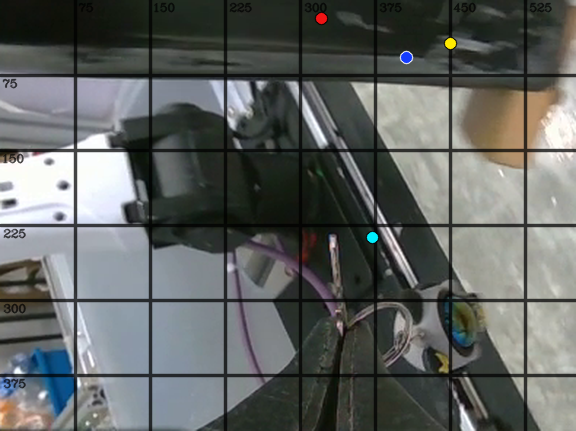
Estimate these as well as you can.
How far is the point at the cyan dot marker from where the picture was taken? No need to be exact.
417 mm
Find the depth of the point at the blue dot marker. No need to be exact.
84 mm
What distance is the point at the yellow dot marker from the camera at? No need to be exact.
82 mm
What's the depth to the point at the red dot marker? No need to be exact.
84 mm
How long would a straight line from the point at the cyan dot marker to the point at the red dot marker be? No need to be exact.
341 mm
